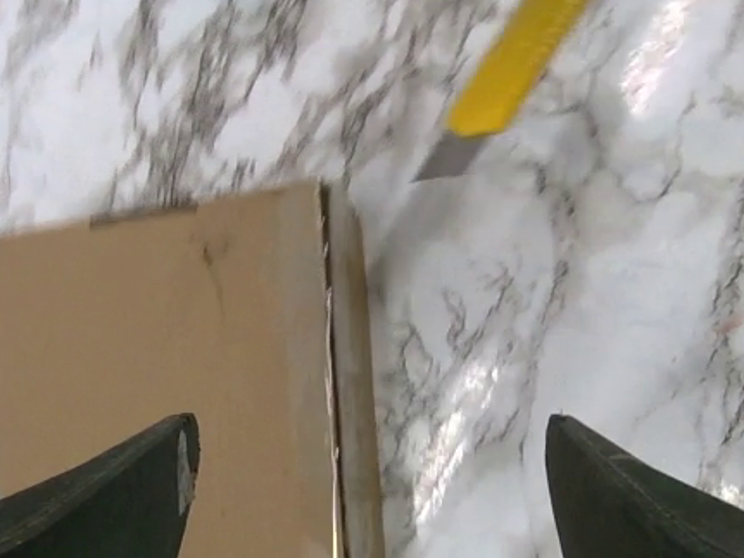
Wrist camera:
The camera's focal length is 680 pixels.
### left or right of the gripper, the yellow utility knife?
(A) right
(B) left
A

### How far in front of the tool tip does the yellow utility knife sit along the tool axis, ignoring sideways offset?
(A) 269 millimeters
(B) 126 millimeters
(C) 59 millimeters
(D) 27 millimeters
B

